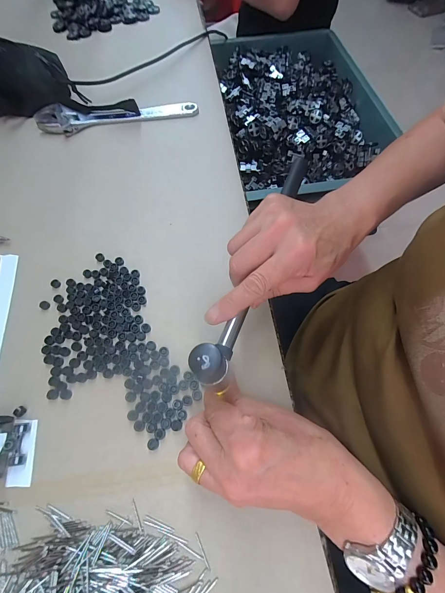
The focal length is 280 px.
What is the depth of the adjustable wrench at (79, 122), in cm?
42.5
